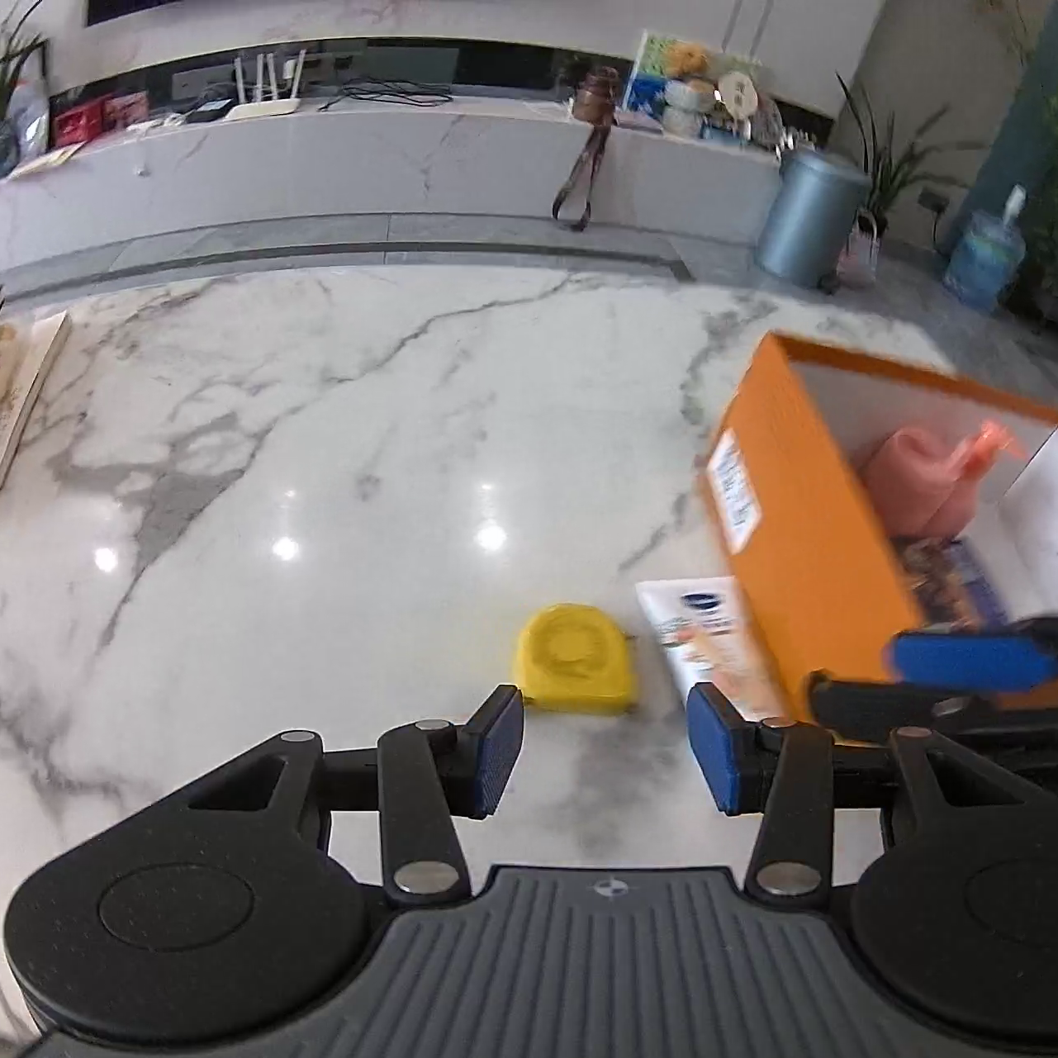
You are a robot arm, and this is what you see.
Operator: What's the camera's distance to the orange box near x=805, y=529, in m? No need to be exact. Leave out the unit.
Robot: 0.27
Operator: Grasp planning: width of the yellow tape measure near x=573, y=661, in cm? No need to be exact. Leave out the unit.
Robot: 5
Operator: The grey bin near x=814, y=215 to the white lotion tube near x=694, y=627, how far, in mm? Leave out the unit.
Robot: 1611
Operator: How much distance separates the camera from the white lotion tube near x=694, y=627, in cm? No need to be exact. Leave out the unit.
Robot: 31
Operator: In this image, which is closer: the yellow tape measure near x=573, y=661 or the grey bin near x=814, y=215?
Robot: yellow tape measure
